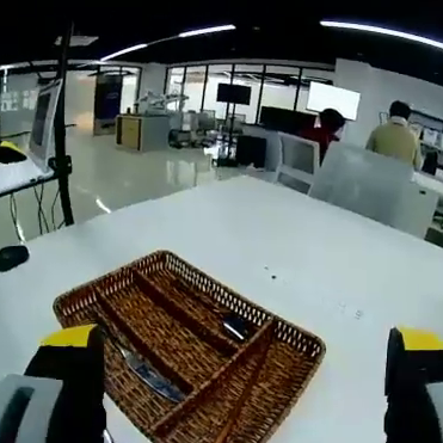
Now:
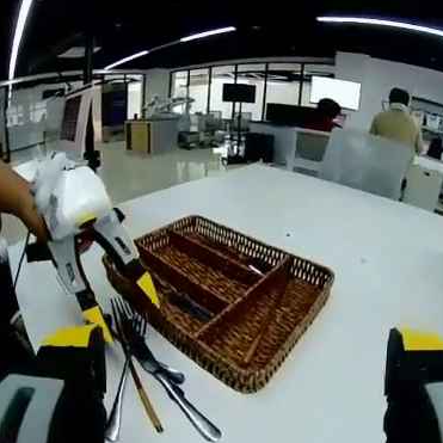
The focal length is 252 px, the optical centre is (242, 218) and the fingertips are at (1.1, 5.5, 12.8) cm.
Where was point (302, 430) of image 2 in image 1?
out of view
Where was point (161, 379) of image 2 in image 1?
out of view
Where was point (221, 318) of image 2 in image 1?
[185, 404]
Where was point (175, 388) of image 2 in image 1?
out of view
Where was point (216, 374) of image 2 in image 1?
out of view
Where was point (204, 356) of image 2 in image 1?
out of view
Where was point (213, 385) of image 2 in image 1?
out of view
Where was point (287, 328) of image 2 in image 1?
[264, 412]
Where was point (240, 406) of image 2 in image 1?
out of view
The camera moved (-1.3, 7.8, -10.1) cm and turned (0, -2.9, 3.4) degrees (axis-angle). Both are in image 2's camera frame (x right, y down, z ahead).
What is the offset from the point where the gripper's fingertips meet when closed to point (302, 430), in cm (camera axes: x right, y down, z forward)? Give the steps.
In image 1: out of view, so can't triangulate
Estimated depth ≈ 20.2 cm
Right of the camera ≈ 6.7 cm
Down from the camera ≈ 23.9 cm
Offset = (right, down, depth) - fingertips = (6.7, 23.9, 20.2) - (1.1, 5.5, 12.8) = (5.6, 18.4, 7.4) cm
Would the fingertips close on that exact spot? no
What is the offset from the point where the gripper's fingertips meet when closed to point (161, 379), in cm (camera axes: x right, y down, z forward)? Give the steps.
In image 1: out of view, so can't triangulate
Estimated depth ≈ 25.5 cm
Right of the camera ≈ -10.1 cm
Down from the camera ≈ 20.0 cm
Offset = (right, down, depth) - fingertips = (-10.1, 20.0, 25.5) - (1.1, 5.5, 12.8) = (-11.2, 14.5, 12.7) cm
Would the fingertips close on that exact spot? no
